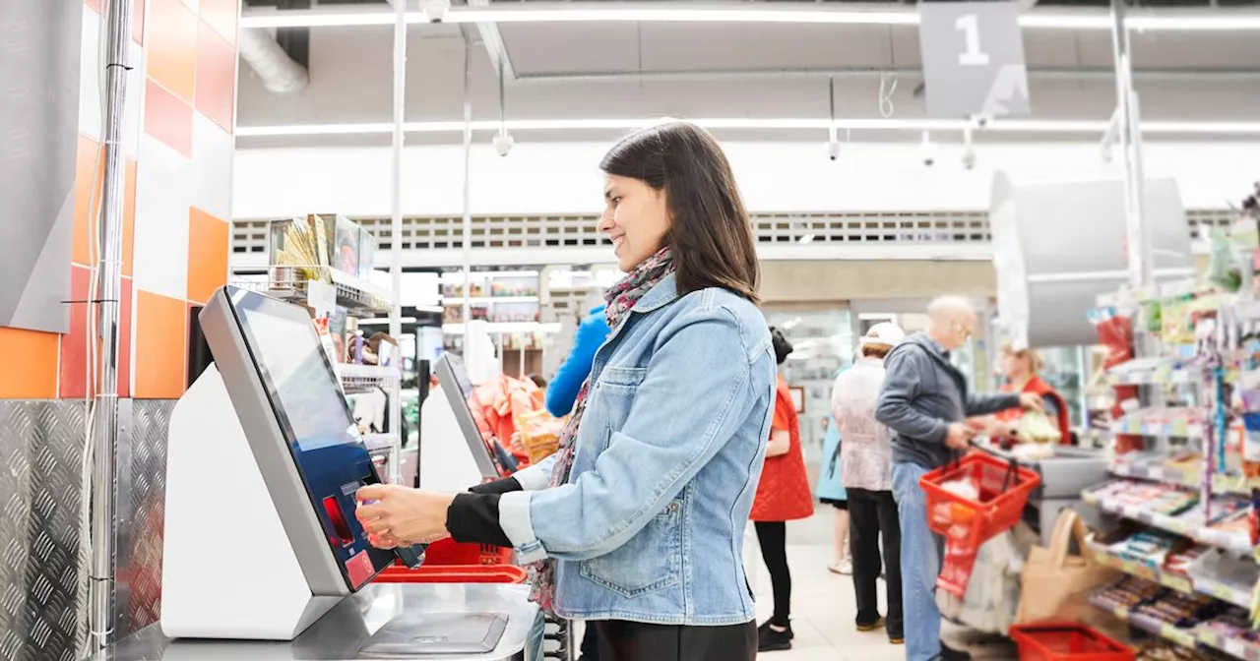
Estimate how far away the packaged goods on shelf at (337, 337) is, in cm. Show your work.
Edge pixels: (339, 305), (338, 362)
Physical size ≈ 14.6 cm
Apparent size = √((339 - 338)² + (362 - 305)²) = 57 px
Focal length ≈ 860 px
Distance = focal length · physical size / apparent size = 860 · 14.6 / 57 = 220.3 cm
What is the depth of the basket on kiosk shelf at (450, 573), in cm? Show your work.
Edge pixels: (376, 576), (528, 576)
Physical size ≈ 31.7 cm
Apparent size = 528 - 376 = 152 px
Distance = focal length · physical size / apparent size = 860 · 31.7 / 152 = 179.4 cm
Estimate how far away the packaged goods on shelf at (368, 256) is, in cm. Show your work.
Edge pixels: (367, 230), (366, 279)
Physical size ≈ 14.3 cm
Apparent size = √((367 - 366)² + (279 - 230)²) = 49 px
Distance = focal length · physical size / apparent size = 860 · 14.3 / 49 = 251.0 cm
